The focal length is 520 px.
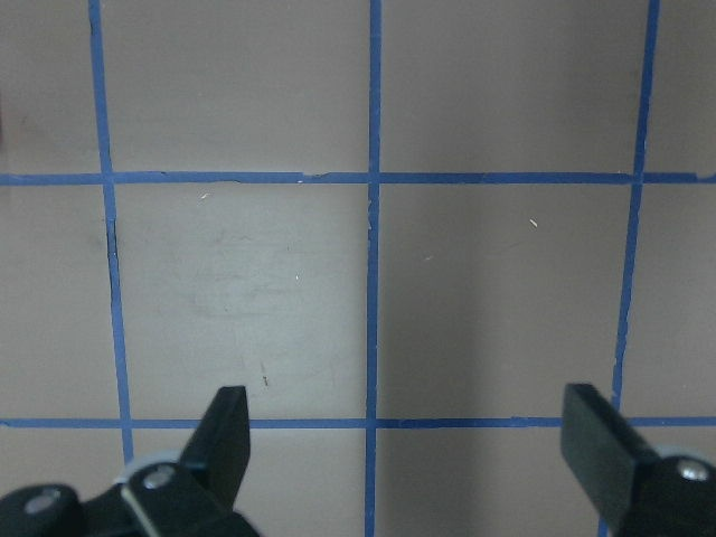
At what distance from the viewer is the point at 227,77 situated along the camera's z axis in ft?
1.503

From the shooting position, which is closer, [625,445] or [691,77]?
[625,445]

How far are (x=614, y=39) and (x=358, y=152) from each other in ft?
0.798

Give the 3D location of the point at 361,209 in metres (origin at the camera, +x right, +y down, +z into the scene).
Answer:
(-0.005, -0.052, 0.480)

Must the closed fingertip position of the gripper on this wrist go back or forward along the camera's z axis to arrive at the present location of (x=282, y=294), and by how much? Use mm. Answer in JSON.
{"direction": "forward", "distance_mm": 335}

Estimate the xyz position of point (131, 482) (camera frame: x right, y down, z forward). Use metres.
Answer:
(-0.044, 0.040, 0.097)

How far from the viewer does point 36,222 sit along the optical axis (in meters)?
0.479

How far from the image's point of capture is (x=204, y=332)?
50.0cm

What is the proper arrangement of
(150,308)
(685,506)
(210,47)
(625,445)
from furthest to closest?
(150,308)
(210,47)
(625,445)
(685,506)

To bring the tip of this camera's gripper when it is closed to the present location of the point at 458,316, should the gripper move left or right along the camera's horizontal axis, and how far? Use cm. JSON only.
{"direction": "right", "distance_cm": 7.5}

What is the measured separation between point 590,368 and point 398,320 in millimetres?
193

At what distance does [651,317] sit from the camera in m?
0.501

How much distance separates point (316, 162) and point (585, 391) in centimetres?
37.3

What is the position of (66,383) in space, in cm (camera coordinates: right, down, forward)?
(-29.2, 11.3, 50.7)

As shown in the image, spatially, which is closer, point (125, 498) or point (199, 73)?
point (125, 498)

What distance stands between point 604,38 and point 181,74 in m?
0.370

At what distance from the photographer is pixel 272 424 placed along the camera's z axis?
51.8 centimetres

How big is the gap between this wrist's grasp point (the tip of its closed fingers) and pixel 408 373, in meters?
0.357

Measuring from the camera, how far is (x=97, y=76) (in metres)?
0.456

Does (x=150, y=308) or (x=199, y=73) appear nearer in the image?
(x=199, y=73)

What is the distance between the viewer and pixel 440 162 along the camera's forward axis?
0.473 metres

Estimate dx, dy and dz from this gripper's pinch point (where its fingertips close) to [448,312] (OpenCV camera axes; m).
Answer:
(0.066, 0.005, 0.339)

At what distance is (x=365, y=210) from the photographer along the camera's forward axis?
480 mm

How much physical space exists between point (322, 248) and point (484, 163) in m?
0.167

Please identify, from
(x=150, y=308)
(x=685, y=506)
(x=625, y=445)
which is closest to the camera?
(x=685, y=506)

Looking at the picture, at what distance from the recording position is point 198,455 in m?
0.109

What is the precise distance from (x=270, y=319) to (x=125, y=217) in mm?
161
